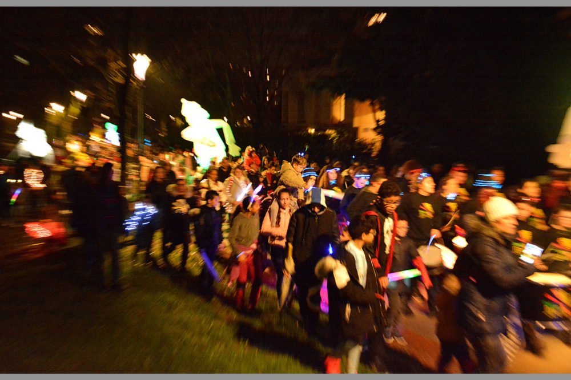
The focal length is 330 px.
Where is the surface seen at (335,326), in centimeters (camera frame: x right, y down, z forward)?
(45, 125, 301)

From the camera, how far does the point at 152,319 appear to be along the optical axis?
4.45m

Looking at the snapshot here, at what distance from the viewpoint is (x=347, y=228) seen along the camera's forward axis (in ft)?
11.2

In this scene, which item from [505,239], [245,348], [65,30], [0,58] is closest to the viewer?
[505,239]

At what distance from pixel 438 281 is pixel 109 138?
16764 mm

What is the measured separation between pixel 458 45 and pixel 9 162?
1431 centimetres

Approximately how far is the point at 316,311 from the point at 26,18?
1074cm

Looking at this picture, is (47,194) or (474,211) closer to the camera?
(474,211)

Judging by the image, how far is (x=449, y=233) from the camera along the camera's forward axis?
18.1ft

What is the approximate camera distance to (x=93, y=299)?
495 centimetres

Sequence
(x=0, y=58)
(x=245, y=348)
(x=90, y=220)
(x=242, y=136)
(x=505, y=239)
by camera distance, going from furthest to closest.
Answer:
1. (x=242, y=136)
2. (x=0, y=58)
3. (x=90, y=220)
4. (x=245, y=348)
5. (x=505, y=239)

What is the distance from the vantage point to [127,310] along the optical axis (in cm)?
467

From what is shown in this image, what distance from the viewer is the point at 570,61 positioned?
23.8 ft

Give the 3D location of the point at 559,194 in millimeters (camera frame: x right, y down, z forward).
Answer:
(4598, 72, 5547)

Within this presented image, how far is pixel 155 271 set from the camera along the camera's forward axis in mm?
6379

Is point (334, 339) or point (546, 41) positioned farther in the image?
point (546, 41)

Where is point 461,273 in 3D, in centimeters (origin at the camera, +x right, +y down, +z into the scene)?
(169, 80, 317)

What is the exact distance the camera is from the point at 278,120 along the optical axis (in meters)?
45.2

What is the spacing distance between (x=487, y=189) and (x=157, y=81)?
14.5m

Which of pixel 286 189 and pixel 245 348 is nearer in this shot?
pixel 245 348

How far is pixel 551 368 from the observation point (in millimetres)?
3771

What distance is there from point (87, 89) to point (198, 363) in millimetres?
13715

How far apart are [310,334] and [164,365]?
69.6 inches
